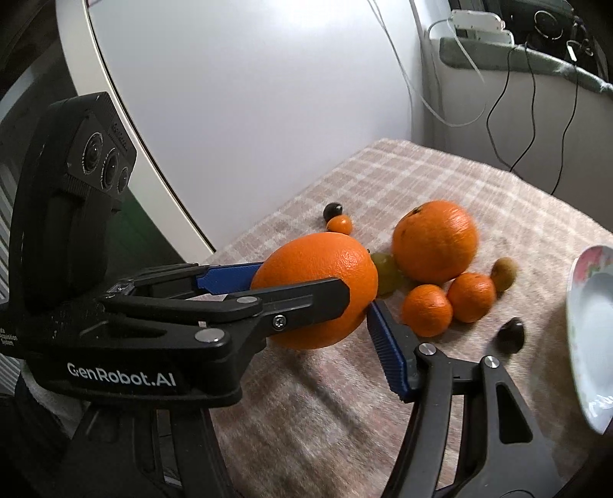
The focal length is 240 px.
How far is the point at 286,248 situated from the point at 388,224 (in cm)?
15.4

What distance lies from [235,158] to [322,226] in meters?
0.143

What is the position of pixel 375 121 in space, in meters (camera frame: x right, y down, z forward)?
(0.129, -0.231, 0.399)

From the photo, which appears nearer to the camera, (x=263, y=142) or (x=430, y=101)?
(x=263, y=142)

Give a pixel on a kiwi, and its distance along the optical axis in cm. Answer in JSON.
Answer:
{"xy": [504, 273], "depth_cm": 13.8}

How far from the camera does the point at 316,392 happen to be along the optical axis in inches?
5.55

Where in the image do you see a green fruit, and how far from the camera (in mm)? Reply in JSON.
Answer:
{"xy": [387, 274], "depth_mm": 176}

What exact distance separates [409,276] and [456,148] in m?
0.532

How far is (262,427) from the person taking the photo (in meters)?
0.129

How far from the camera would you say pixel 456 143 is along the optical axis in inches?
19.44

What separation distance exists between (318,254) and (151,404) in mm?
93

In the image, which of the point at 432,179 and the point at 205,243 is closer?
the point at 432,179

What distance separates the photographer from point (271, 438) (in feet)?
0.398

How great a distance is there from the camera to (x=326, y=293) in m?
0.095

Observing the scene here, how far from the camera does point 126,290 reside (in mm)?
86

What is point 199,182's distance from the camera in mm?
265

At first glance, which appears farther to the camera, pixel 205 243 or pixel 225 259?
pixel 205 243

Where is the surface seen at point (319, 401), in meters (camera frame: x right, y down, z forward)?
(0.008, 0.110, 0.135)

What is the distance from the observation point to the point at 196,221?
0.283 meters
